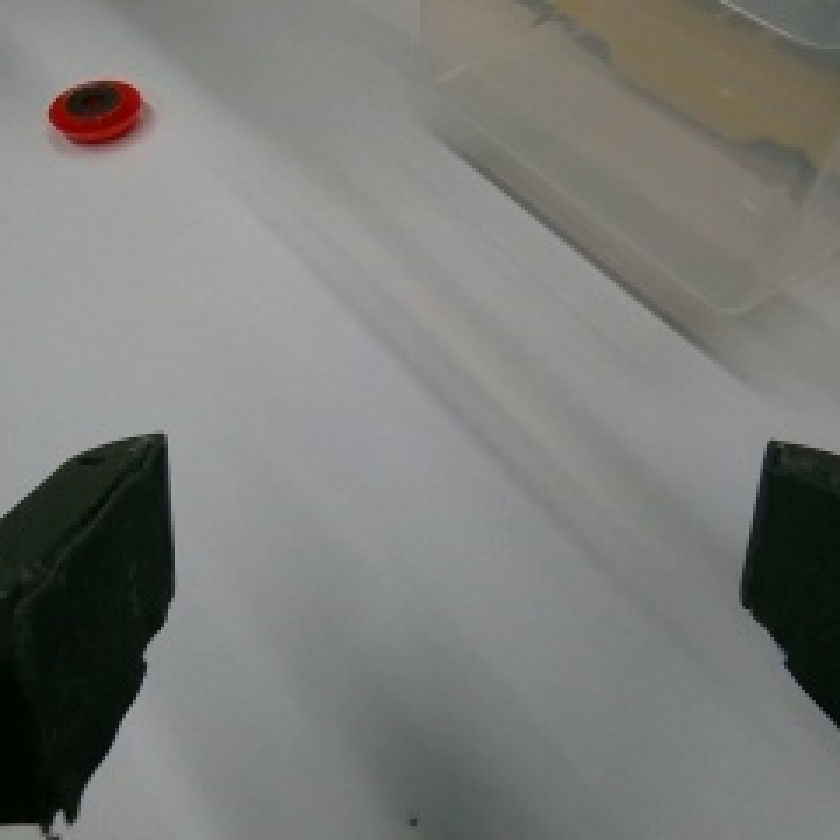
[INFO] the small red disc width (real) (m): 0.028
